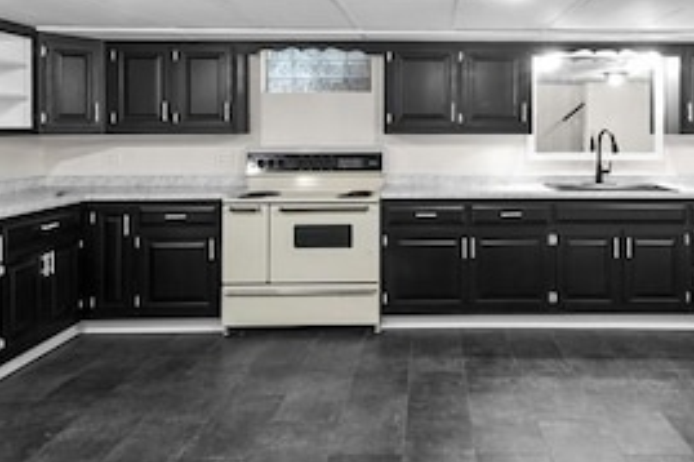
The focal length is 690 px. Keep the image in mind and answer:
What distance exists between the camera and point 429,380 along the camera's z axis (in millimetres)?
4096

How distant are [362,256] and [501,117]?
4.97ft

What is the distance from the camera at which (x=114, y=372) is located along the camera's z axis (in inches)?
179

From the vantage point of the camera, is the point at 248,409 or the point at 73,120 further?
the point at 73,120

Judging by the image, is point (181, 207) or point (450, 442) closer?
point (450, 442)

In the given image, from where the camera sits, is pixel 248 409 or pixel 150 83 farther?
pixel 150 83

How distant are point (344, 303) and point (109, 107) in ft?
7.65

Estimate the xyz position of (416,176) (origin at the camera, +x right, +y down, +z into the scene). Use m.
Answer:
(0.59, -0.46, 5.57)

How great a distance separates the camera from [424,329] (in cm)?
516

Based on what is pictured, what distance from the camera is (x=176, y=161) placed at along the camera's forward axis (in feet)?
19.0

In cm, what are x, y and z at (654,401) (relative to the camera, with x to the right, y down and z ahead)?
(164, 89, 361)

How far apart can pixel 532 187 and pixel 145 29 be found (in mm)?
3098

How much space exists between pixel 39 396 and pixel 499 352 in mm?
2648

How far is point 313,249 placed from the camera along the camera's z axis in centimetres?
513

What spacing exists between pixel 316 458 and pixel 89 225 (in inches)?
114

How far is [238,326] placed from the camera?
5258mm

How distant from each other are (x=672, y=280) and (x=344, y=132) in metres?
2.71

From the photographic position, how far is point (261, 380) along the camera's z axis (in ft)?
14.1

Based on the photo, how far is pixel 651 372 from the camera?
405 cm

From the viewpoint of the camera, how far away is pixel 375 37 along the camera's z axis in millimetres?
5130

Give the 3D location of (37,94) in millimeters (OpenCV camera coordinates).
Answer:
(-2113, -996, 5121)
